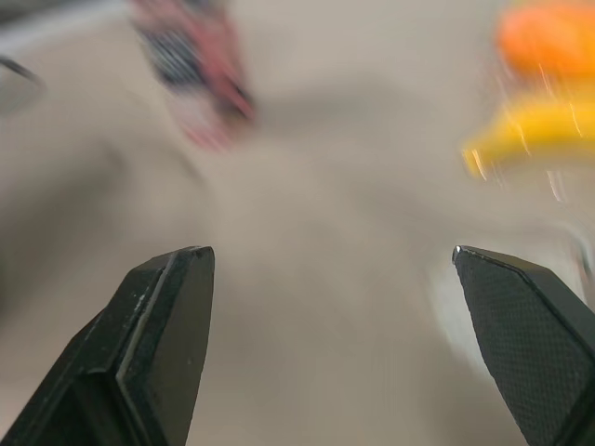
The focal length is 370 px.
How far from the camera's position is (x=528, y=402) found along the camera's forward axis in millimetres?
70

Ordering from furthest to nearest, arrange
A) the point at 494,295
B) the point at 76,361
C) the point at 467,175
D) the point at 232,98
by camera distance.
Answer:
the point at 232,98
the point at 467,175
the point at 494,295
the point at 76,361

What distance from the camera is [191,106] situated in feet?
0.924

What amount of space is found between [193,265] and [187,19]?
216mm

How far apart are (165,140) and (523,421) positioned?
0.271m

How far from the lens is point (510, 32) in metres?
0.281

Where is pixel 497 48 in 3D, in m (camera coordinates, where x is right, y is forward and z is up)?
(0.169, 0.305, 0.149)

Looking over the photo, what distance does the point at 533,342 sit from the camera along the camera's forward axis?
0.069 m

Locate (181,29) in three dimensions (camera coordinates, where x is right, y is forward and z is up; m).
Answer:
(-0.078, 0.238, 0.129)

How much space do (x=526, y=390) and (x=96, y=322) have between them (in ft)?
0.266

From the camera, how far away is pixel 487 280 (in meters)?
0.086

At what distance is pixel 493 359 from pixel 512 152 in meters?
0.184

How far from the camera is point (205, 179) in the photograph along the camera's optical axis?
0.800 ft

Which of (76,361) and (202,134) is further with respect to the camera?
(202,134)

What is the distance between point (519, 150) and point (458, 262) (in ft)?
0.543

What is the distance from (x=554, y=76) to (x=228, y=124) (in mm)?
244

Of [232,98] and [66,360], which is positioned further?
[232,98]

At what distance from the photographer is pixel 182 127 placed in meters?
0.284

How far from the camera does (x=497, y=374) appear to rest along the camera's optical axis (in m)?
0.081

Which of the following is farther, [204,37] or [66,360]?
[204,37]

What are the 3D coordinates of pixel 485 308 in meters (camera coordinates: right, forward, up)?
(0.045, 0.087, -0.020)

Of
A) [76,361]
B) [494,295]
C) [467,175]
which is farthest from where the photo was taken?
[467,175]

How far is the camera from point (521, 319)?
73 mm
